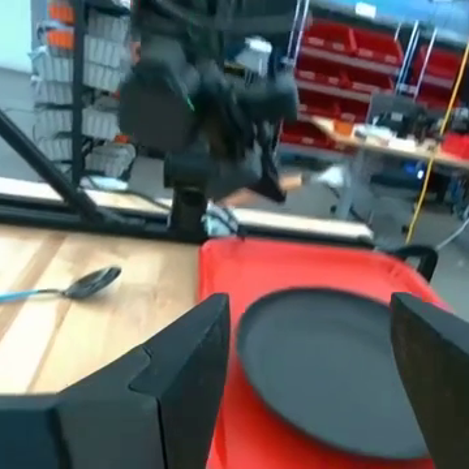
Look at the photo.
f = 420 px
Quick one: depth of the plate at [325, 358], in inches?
Around 17.7 inches
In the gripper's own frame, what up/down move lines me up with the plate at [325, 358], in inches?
8.9 inches down
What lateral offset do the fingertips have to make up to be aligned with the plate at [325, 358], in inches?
2.0 inches to the right
